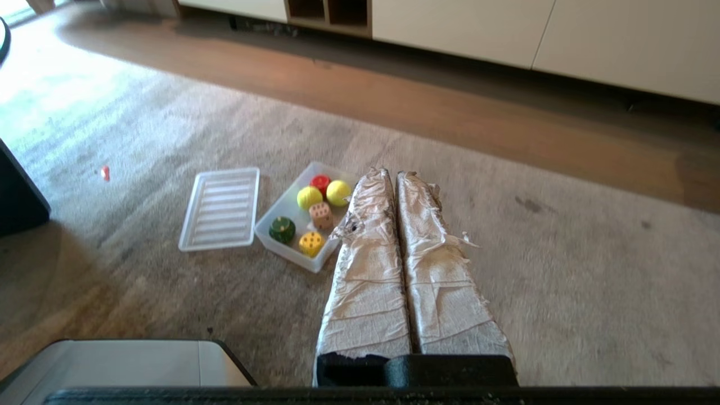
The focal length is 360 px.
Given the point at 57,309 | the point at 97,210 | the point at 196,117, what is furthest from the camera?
the point at 196,117

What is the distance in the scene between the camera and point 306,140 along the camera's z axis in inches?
47.37

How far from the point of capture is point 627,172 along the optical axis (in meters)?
1.087

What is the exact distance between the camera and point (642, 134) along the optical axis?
1205 mm

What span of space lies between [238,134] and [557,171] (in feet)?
3.386

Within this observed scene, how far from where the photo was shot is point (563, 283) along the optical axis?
0.854 metres

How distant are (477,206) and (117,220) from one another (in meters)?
1.001

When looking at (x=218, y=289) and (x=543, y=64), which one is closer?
(x=218, y=289)

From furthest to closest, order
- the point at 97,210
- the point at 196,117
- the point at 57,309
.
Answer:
the point at 196,117
the point at 97,210
the point at 57,309

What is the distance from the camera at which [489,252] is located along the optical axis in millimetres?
909

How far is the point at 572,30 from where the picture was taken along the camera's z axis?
1.123 metres

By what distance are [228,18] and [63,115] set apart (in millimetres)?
905

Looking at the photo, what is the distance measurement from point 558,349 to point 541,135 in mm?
720

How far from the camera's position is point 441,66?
1502 millimetres

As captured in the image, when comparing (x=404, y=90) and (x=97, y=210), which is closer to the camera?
(x=97, y=210)

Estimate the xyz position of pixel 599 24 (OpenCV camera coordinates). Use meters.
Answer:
(0.721, -0.547, 1.081)

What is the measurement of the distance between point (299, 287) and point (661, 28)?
1.241 meters

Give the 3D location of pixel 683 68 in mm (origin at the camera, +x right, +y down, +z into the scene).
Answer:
(967, -412, 1076)

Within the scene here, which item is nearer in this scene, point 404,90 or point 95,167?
point 95,167

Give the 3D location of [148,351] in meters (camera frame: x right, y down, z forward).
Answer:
(-0.304, 0.209, 0.516)

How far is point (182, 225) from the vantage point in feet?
3.236

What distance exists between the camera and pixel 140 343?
0.521m

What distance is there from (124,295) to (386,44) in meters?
1.392
